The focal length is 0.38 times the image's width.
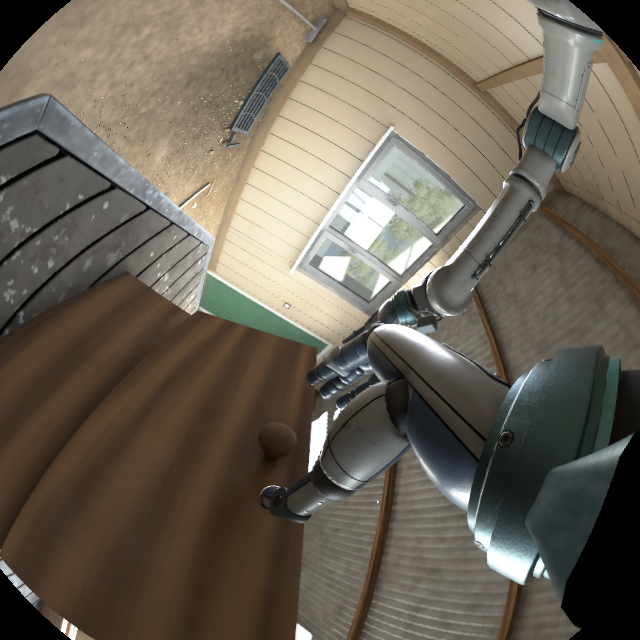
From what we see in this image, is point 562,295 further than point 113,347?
Yes

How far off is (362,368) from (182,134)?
1593 mm

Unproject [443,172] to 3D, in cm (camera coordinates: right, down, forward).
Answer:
(110.5, -132.0, 171.3)

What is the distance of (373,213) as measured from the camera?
372.4 cm

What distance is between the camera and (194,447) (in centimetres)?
16.1

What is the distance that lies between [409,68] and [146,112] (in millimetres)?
1890

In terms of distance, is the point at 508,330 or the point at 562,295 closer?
the point at 562,295

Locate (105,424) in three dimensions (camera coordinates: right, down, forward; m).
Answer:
(-0.179, 0.087, 0.135)

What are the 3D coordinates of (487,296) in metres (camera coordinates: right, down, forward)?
(1.540, -0.216, 1.874)

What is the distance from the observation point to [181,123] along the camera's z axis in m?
0.885

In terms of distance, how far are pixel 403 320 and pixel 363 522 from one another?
218.2 cm

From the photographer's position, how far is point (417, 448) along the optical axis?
0.199 feet

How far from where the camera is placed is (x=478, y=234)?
0.294m

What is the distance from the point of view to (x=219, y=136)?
1.310 m

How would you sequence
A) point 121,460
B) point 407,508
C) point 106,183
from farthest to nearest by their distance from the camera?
point 407,508 → point 106,183 → point 121,460

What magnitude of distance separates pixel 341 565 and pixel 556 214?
11.726ft

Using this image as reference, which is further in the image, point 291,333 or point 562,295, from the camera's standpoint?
point 291,333

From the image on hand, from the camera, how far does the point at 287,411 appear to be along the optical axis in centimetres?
23.5

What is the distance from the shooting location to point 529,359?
120.5 cm

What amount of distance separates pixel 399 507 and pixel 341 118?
318.0 centimetres

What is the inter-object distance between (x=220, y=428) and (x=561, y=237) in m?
2.430

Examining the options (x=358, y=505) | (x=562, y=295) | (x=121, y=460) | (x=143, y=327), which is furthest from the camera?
(x=358, y=505)

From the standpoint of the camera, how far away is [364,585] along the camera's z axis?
3.277 feet
